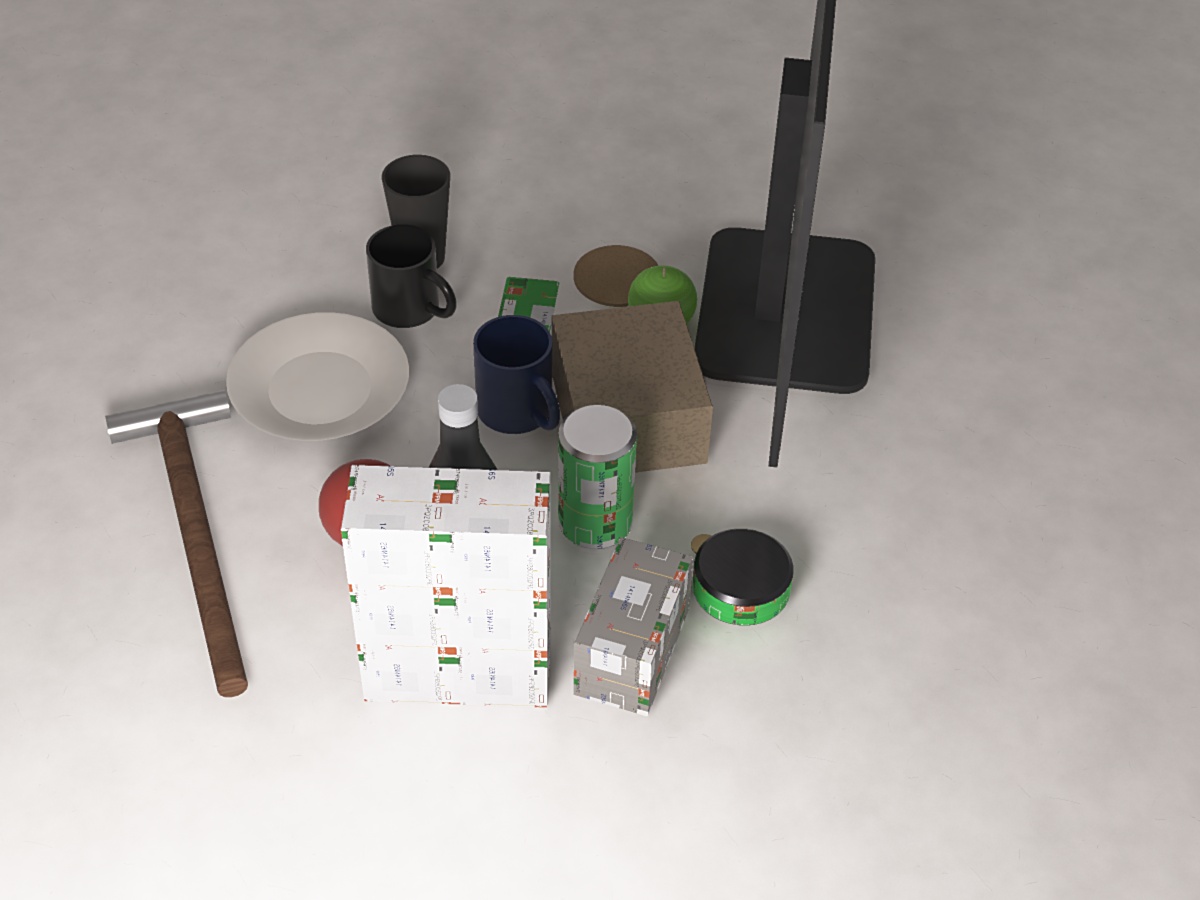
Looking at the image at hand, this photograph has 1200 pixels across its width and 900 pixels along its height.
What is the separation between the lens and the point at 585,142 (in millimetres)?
1967

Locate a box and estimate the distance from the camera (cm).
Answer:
(632,626), 143.0 cm

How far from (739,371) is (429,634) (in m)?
0.473

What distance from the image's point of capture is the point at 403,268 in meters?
1.708

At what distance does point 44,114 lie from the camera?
6.501 feet

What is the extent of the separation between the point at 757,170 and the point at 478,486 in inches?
29.09

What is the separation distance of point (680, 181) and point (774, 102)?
18.1cm

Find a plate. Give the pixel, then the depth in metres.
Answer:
(317, 376), 1.709 metres

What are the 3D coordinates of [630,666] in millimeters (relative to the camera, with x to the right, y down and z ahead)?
(24, 171, 1416)

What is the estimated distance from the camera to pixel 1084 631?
5.008 ft

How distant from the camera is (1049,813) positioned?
140.5 cm

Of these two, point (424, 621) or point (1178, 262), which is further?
point (1178, 262)

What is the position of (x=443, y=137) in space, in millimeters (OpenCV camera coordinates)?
(-172, -343, 1968)

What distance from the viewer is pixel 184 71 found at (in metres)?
2.040

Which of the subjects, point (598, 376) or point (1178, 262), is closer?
point (598, 376)

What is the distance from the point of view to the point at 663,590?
4.776 feet

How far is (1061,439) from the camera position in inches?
66.06

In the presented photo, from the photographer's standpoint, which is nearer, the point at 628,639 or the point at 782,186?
the point at 628,639

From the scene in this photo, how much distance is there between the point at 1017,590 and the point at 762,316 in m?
0.385
